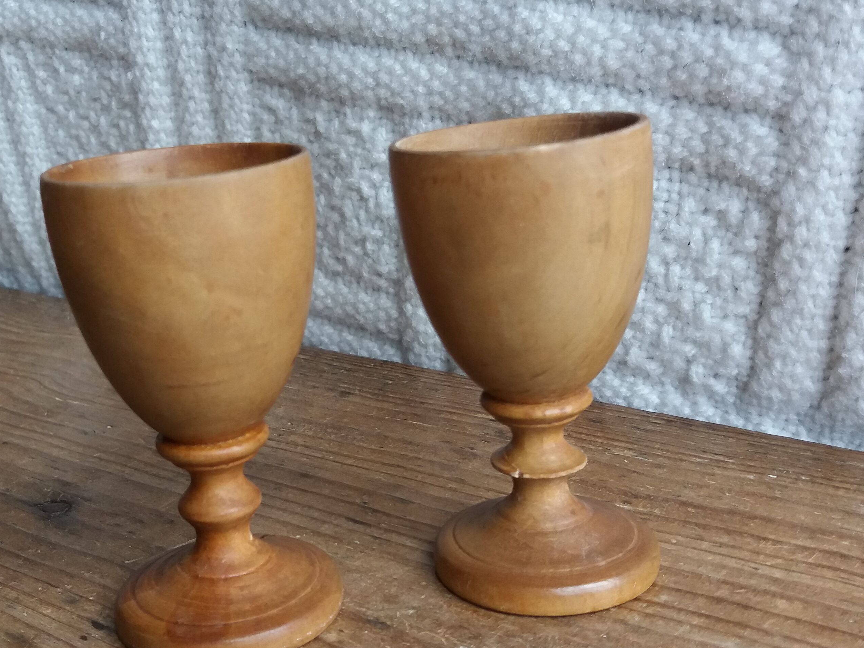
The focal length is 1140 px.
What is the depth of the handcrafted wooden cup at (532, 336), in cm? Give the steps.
Opposite edges: (516, 117), (557, 615)
True size ≈ 10.9 cm
Size in the image = √((557 - 516)² + (615 - 117)²) = 500 px
Distance from the camera = focal length · true size / size in the image = 1140 · 10.9 / 500 = 24.9 cm
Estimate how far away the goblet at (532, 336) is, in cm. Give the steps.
Opposite edges: (516, 117), (567, 615)
True size ≈ 10.9 cm
Size in the image = √((567 - 516)² + (615 - 117)²) = 501 px
Distance from the camera = focal length · true size / size in the image = 1140 · 10.9 / 501 = 24.8 cm
